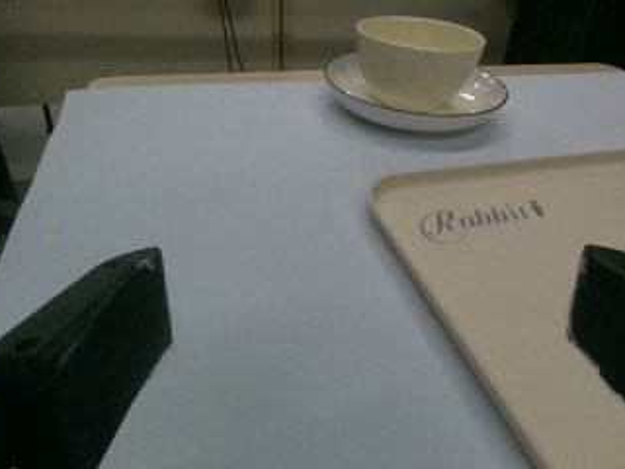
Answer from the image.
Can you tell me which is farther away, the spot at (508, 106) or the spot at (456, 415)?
spot at (508, 106)
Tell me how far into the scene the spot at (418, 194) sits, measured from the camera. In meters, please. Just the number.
0.308
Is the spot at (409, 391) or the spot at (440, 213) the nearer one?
spot at (409, 391)
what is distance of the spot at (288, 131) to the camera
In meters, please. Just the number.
0.383
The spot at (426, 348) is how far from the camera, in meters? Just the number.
0.209
